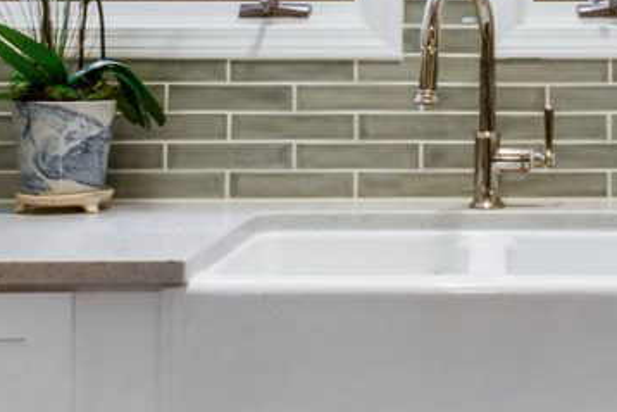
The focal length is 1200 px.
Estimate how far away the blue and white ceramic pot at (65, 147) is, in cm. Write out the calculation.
Opposite edges: (16, 144), (112, 144)
Physical span ~ 16.1 cm
Span in the image = 112 - 16 = 96 px
Distance = focal length * physical span / span in the image = 1200 * 16.1 / 96 = 201.2 cm
